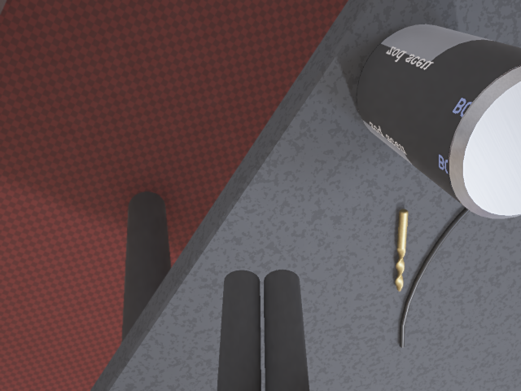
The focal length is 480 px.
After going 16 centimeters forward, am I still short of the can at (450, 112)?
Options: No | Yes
No
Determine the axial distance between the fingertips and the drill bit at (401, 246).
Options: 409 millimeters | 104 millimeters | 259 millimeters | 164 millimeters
164 millimeters
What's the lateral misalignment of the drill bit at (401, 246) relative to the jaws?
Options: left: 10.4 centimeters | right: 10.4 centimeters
right: 10.4 centimeters
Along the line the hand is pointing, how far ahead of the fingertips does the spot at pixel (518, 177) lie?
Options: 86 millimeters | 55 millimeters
86 millimeters
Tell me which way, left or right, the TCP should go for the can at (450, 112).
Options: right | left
right
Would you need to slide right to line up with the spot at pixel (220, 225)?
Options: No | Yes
No
